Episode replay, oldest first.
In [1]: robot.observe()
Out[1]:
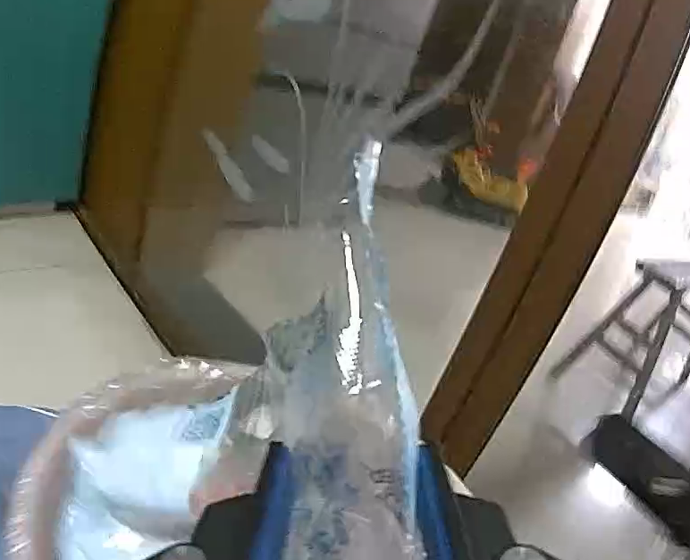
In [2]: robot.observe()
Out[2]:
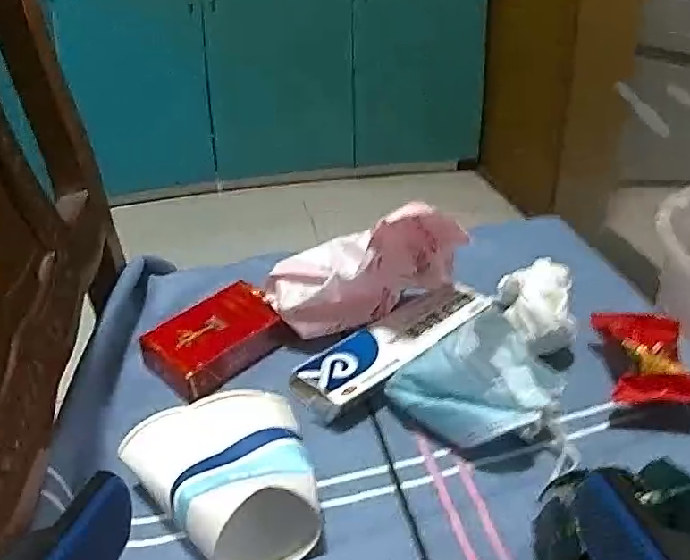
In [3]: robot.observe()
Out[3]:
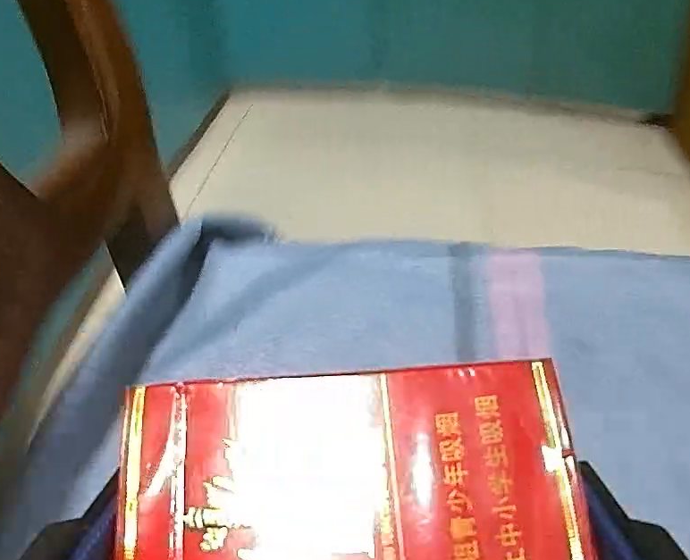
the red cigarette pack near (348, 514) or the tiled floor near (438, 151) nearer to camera The red cigarette pack.
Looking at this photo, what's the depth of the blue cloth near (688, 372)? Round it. 21 cm.
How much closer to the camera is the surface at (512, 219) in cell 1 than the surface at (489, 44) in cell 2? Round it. 101 cm.
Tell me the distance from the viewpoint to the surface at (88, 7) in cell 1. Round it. 119 cm.
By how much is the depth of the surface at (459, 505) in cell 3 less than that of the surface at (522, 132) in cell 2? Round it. 138 cm.
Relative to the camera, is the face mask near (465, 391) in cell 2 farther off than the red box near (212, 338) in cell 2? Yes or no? No.
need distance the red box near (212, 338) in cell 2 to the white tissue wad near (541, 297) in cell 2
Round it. 20 cm.
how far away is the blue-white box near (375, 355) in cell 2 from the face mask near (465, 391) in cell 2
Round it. 7 cm.
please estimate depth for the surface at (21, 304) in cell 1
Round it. 108 cm.
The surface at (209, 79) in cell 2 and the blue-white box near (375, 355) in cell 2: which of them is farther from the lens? The surface at (209, 79) in cell 2.
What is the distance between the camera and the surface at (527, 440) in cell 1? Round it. 58 cm.
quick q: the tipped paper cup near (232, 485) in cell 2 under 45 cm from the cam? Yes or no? Yes.
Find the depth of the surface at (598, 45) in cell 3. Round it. 125 cm.
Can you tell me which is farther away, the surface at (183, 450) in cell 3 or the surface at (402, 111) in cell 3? The surface at (402, 111) in cell 3.
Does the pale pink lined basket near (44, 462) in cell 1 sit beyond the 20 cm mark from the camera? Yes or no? Yes.
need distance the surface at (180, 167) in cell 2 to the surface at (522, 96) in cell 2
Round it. 101 cm.
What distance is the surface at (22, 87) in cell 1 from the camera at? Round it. 118 cm.
